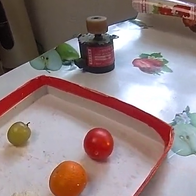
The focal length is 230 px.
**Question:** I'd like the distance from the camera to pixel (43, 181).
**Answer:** 215 mm.

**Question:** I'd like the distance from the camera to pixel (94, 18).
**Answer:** 360 mm.

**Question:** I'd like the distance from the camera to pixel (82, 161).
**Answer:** 236 mm.

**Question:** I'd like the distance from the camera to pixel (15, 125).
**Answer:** 251 mm.

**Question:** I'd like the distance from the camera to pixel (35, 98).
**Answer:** 329 mm.

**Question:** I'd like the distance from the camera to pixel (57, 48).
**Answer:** 422 mm.

